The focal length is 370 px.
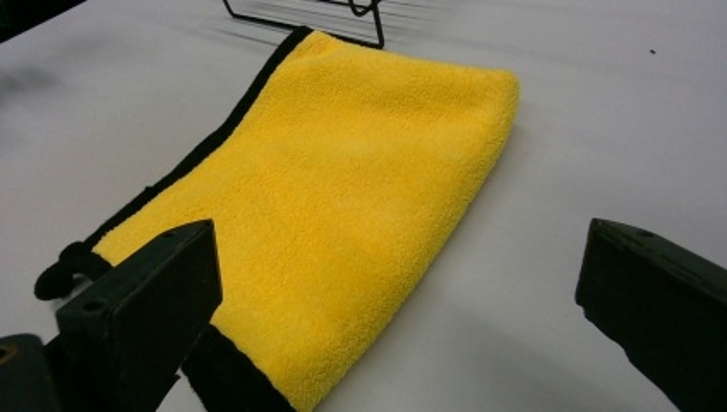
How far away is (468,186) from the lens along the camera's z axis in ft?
0.563

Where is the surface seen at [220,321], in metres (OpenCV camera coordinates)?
(-0.058, 0.047, 0.151)

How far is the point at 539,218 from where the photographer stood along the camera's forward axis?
16.5cm

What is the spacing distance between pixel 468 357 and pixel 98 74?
41.8 cm

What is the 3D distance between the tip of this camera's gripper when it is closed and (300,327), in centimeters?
6.2

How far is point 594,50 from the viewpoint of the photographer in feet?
0.750

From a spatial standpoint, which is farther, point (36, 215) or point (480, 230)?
point (36, 215)

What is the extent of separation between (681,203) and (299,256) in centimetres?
16.4

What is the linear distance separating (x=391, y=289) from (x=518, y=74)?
0.163 m

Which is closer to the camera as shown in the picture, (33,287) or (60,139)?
(33,287)

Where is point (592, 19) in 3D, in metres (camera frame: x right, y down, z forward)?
(0.154, -0.125, 0.249)

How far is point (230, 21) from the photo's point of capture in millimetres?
373

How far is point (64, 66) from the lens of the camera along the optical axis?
39.4 cm

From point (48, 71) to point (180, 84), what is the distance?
203mm

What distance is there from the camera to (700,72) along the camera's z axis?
0.653 ft

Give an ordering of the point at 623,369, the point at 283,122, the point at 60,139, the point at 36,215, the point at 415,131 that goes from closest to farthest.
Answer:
the point at 623,369, the point at 415,131, the point at 283,122, the point at 36,215, the point at 60,139

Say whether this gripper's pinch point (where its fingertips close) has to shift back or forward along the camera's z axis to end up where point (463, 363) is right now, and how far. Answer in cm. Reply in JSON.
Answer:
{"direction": "forward", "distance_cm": 2.2}

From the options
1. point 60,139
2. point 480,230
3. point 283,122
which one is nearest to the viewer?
point 480,230

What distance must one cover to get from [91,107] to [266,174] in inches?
9.18

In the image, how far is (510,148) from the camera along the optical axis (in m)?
0.194

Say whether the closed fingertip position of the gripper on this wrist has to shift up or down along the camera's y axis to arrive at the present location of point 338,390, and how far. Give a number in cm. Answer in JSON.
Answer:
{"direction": "down", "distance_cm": 6.2}

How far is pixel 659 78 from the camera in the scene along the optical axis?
7.99 inches

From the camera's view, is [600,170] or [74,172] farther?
[74,172]

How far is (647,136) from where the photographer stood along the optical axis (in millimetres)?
181

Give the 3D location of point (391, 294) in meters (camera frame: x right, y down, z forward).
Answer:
(0.012, 0.036, 0.150)

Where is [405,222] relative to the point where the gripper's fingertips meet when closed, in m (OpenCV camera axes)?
(0.010, 0.001, 0.051)

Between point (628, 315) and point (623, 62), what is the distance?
0.201 metres
